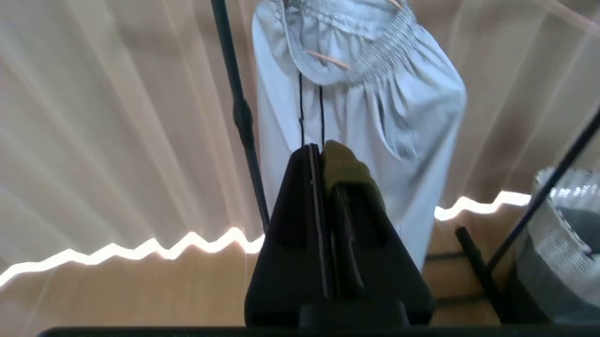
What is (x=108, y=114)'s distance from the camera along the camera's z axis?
78.9 cm

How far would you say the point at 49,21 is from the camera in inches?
24.49

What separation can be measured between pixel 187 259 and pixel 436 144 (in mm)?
1095

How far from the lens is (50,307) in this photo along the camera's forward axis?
44.33 inches

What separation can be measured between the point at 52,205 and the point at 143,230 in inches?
11.72

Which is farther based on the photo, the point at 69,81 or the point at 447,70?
the point at 69,81

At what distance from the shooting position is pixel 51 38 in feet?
2.117

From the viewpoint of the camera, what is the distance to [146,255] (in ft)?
4.094

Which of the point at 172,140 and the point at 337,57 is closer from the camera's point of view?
the point at 337,57

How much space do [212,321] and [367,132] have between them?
92.7 cm

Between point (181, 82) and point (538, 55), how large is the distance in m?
0.923

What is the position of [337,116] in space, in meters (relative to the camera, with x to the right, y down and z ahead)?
(0.070, -0.087, 0.527)

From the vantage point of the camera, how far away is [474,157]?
107.0cm

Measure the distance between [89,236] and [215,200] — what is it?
0.524 m

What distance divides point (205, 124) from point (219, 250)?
618mm

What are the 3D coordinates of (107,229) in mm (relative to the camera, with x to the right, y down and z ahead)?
(-700, 233, 1132)

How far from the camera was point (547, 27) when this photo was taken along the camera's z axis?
74.9 cm

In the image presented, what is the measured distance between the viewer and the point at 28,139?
31.94 inches

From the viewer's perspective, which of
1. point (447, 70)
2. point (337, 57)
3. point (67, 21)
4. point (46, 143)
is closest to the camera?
point (447, 70)

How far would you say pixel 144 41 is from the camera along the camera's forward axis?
2.173ft

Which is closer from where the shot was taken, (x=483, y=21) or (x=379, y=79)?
(x=379, y=79)

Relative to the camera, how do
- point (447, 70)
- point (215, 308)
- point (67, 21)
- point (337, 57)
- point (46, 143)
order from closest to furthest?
point (447, 70) → point (337, 57) → point (67, 21) → point (46, 143) → point (215, 308)

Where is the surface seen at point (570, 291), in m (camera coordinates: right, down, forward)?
(0.689, 0.314, 0.762)
